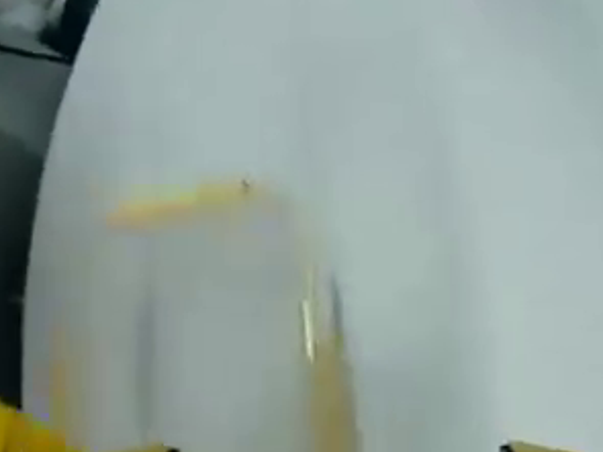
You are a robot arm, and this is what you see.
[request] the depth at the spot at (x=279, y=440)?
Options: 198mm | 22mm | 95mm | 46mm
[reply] 198mm
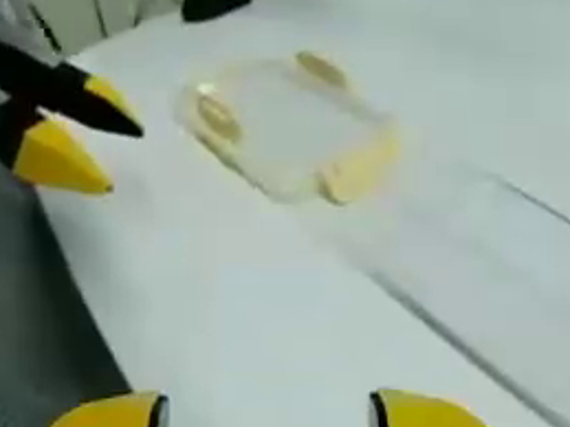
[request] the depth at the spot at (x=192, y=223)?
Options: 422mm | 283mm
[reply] 283mm
